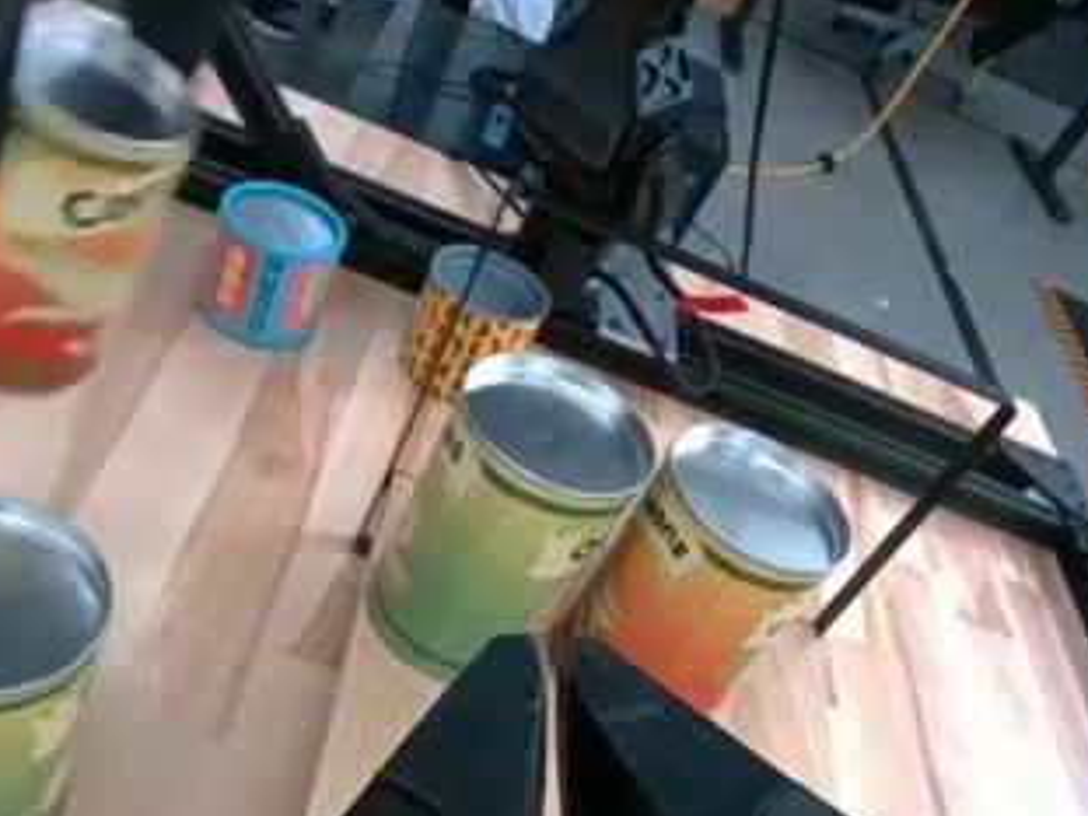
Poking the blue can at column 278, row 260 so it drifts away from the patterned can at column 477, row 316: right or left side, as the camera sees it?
right
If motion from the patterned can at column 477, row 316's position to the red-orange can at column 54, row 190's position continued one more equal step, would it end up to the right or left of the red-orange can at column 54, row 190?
left
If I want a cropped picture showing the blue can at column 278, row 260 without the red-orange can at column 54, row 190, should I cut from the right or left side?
left
